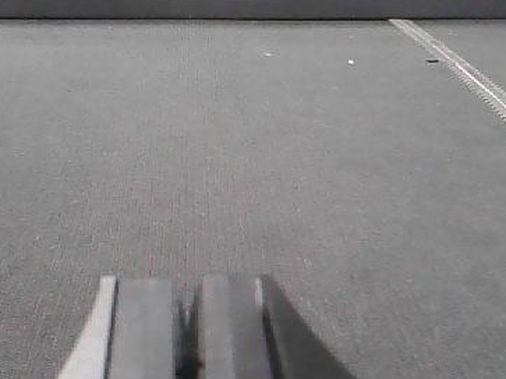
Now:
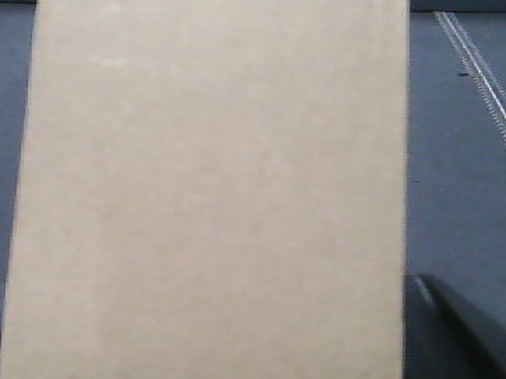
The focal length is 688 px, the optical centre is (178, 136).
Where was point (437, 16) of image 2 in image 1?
[392, 22]
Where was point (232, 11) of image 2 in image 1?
out of view
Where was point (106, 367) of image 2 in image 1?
out of view
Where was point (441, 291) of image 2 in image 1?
on the gripper
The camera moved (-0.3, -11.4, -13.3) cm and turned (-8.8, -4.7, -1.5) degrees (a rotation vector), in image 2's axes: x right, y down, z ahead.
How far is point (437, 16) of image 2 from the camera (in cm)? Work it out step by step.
In image 1: (392, 22)
Lens distortion: small
Without the rotation = (392, 22) rotated by (8.8, 4.7, 1.5) degrees = (470, -89)
Disparity in y = -89 - 16 = -105 px
Pixels from centre = -89 - 136 = -225 px
Depth = (focal length * move down - pixels from centre * move ahead) / disparity = (688 * (-11.4) - (-225) * (-13.3)) / (-105) = (-7843.2 - 2992.5) / (-105) = -10835.7 / (-105) = 103.2 cm
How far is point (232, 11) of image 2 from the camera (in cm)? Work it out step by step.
In image 1: out of view, so can't triangulate
Depth by eye ~ 8.6 cm
